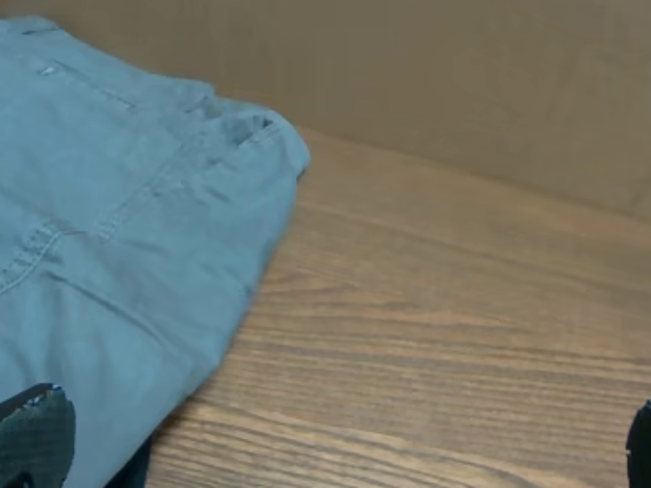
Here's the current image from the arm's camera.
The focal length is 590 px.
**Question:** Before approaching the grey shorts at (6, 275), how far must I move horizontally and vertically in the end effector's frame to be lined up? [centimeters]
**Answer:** 14.8 centimeters left; 6.1 centimeters down

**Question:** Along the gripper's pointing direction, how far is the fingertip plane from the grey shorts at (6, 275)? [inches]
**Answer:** 5.5 inches

